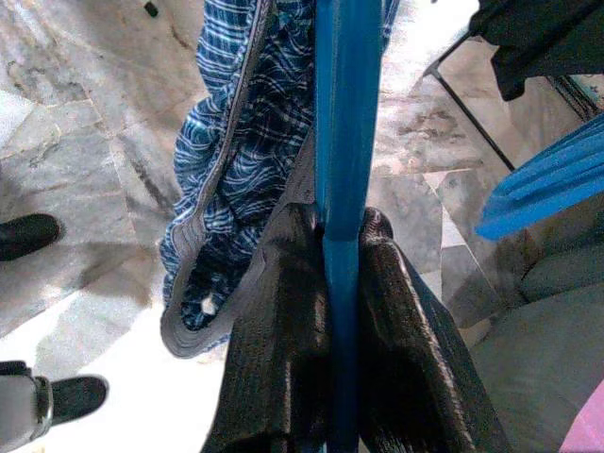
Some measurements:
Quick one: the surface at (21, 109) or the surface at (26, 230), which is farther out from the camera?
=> The surface at (21, 109) is the more distant one.
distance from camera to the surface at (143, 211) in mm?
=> 795 millimeters from the camera.
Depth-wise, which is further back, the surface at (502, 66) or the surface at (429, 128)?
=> That's the surface at (429, 128).
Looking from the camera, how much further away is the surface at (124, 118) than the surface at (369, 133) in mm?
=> My estimate is 801 millimeters.
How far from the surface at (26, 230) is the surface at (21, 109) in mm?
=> The distance is about 284 millimeters.
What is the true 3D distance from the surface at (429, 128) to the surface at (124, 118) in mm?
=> Roughly 897 millimeters in a straight line.
